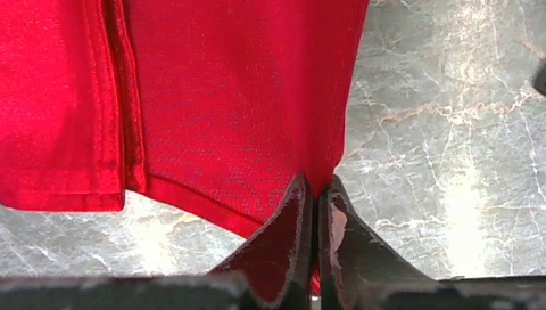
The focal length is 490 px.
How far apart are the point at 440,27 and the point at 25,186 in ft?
0.581

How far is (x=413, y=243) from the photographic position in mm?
217

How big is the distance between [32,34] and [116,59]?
0.029 meters

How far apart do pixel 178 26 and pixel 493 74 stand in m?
0.112

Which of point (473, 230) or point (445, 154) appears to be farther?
point (473, 230)

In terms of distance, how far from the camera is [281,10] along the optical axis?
0.158 meters

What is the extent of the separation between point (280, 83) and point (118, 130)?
2.65 inches

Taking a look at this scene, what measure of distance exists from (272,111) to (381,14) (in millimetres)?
53

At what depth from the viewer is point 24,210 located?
237 mm

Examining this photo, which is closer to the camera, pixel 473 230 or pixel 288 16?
pixel 288 16

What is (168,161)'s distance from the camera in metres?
0.206

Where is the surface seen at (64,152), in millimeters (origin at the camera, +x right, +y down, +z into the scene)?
(-82, -2, 205)

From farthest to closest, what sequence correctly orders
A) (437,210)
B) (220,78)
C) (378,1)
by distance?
(437,210)
(220,78)
(378,1)

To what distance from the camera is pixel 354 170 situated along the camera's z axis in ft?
0.651

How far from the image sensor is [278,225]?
0.345ft

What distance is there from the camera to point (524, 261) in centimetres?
21.5

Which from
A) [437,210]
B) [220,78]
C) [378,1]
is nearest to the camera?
[378,1]

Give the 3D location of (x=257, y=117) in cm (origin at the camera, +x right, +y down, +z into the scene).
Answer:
(-0.5, -1.4, 18.7)

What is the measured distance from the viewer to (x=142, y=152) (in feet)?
0.668

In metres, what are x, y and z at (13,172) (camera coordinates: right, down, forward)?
(-0.105, 0.007, 0.211)

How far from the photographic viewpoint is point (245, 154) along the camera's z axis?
7.80 inches

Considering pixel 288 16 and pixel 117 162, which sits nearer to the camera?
pixel 288 16
